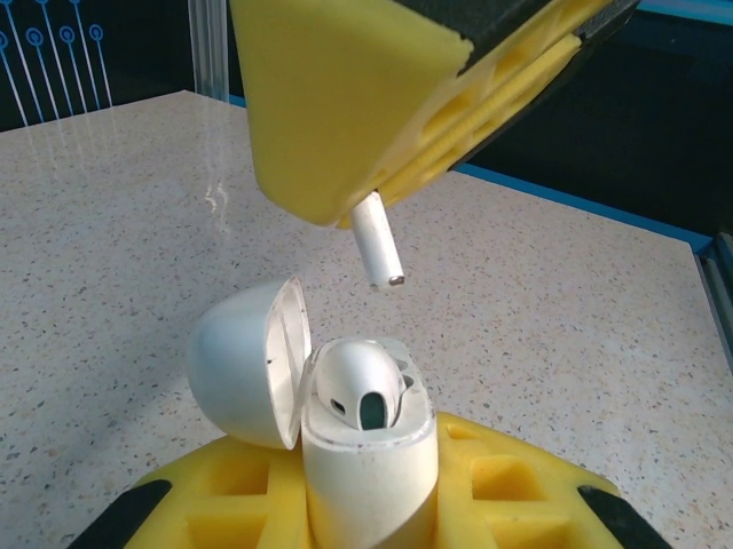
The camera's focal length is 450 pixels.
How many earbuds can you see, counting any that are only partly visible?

You can see two earbuds.

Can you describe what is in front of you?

Your gripper is holding an open white charging case with an earbud in it, while another earbud's stem pokes out from the other finger, above a speckled surface.

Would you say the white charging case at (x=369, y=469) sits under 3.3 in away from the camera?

yes

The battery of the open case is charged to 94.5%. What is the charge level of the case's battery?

94.5%

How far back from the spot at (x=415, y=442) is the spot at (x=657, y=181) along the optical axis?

18.0 in

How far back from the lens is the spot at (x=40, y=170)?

16.3 in

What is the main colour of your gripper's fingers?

They are mainly yellow, with some black parts.

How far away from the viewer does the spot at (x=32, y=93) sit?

19.4 in

